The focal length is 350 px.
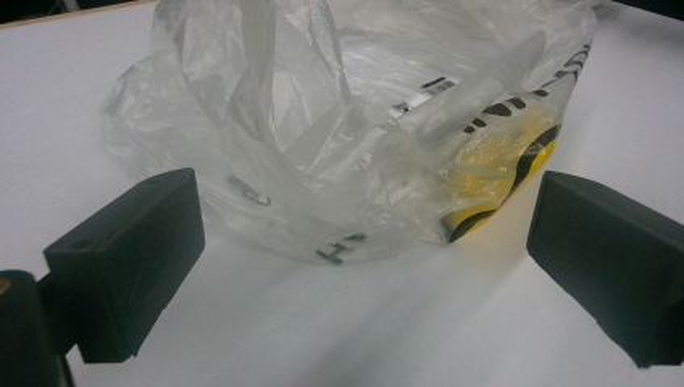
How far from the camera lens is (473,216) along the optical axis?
171 mm

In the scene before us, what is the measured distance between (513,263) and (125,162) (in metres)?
0.23

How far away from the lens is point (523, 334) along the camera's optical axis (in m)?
0.16

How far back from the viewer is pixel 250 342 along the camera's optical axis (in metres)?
0.15

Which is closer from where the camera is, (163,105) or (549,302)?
(549,302)

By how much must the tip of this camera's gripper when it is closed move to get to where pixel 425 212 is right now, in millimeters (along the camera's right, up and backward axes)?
(28, -6, -49)

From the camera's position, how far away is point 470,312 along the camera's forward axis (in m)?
0.17

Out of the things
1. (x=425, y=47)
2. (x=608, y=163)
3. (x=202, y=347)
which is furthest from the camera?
(x=425, y=47)

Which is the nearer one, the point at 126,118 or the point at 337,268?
the point at 337,268

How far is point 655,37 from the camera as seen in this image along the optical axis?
446mm

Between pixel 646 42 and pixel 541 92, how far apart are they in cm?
38.6

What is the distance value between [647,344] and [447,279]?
0.12 metres

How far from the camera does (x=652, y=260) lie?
0.06 meters

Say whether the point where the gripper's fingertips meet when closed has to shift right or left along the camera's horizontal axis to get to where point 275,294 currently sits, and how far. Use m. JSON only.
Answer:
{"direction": "left", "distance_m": 0.041}

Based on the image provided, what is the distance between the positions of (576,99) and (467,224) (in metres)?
0.23

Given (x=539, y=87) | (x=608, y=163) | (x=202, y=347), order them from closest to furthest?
(x=202, y=347) < (x=539, y=87) < (x=608, y=163)

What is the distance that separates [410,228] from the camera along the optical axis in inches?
6.41

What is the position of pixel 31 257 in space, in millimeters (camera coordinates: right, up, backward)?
(-144, -29, -161)

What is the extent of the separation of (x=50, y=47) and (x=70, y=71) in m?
0.04

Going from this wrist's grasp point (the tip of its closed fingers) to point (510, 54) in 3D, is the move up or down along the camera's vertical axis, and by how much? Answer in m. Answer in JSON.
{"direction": "up", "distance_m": 0.082}

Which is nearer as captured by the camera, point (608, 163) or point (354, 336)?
point (354, 336)

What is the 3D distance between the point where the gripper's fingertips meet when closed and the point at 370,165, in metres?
0.05

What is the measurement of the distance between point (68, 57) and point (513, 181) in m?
0.34

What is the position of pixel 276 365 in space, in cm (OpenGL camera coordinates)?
(-2.6, -6.9, -14.1)

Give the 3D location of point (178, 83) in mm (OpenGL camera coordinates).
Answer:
(-100, 68, -212)

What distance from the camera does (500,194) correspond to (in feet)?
0.53

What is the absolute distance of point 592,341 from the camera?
16.1 cm
